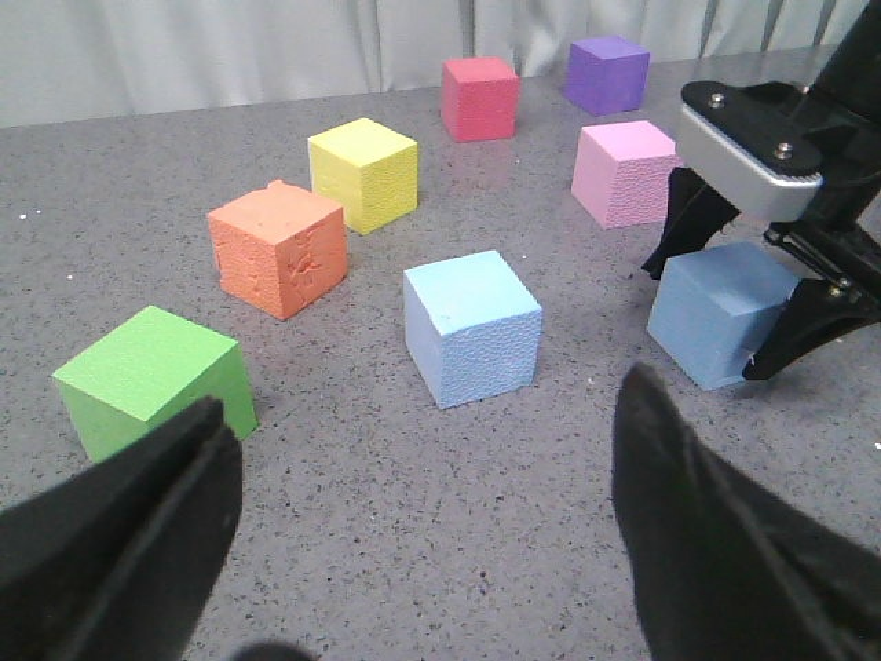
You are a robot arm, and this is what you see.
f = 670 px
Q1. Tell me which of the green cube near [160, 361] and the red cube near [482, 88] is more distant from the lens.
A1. red cube

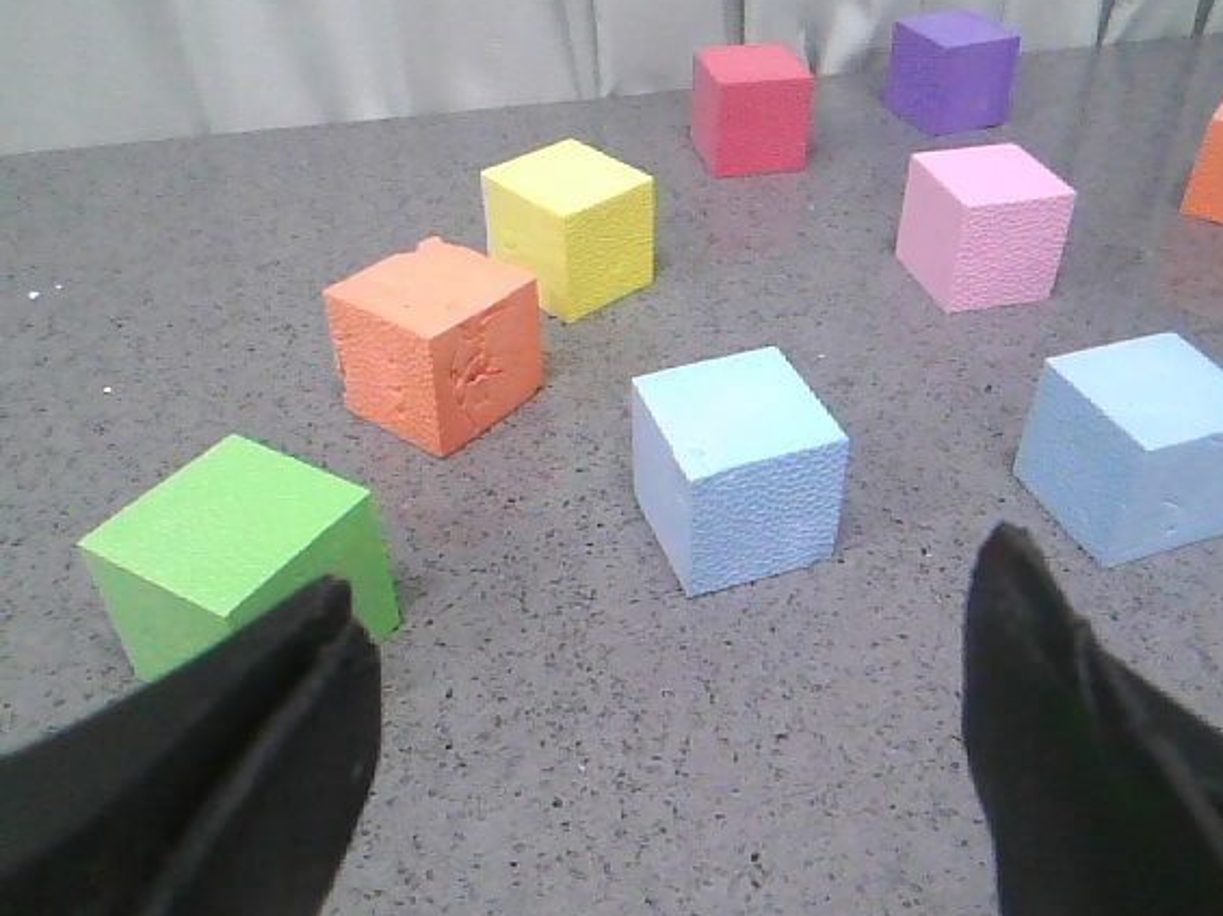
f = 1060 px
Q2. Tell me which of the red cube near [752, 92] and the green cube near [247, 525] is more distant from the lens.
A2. red cube

